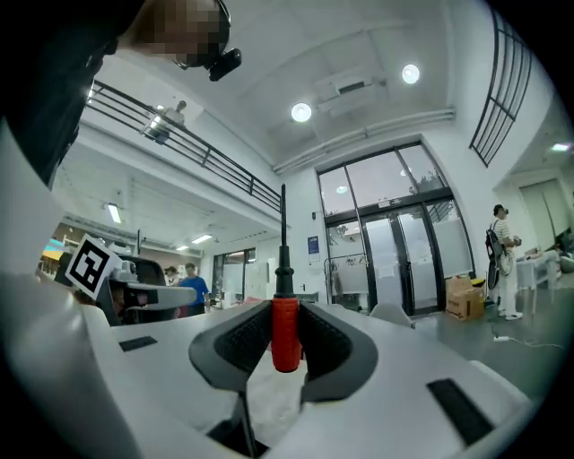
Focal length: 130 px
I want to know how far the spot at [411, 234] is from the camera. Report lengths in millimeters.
roughly 2505 mm
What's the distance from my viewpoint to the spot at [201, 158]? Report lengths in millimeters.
roughly 2239 mm
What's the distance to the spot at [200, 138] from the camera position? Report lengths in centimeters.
roughly 225.4 cm
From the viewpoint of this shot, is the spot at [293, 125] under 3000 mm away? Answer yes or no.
no
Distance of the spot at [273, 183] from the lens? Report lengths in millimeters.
roughly 4250 mm
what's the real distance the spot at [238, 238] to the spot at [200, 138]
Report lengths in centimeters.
roughly 335.7 cm
